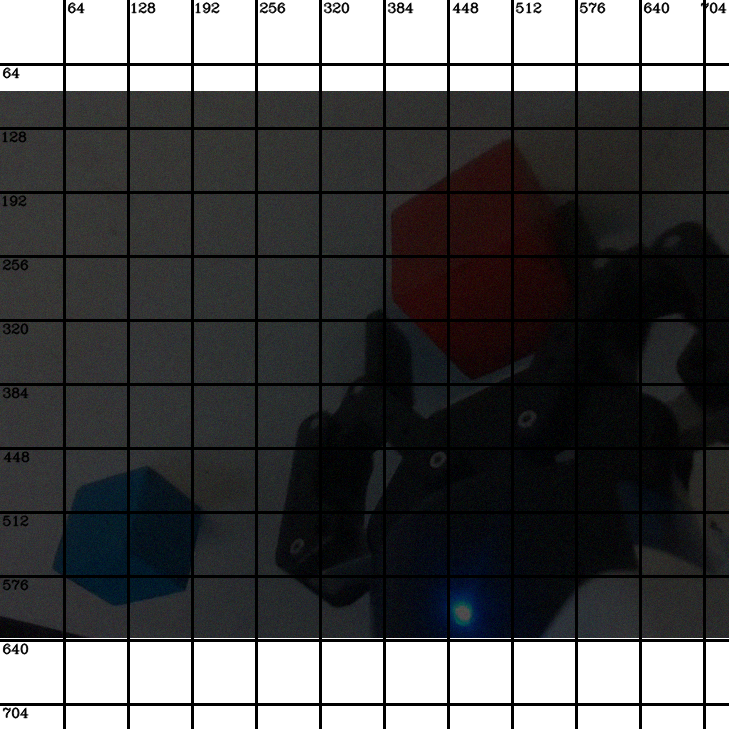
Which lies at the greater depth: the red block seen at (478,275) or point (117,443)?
point (117,443)
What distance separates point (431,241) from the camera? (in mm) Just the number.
223
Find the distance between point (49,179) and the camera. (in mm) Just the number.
245
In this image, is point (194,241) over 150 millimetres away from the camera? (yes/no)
Yes.
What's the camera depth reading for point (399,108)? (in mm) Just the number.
224
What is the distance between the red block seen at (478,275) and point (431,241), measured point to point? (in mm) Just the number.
24
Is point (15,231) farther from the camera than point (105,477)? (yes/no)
No.
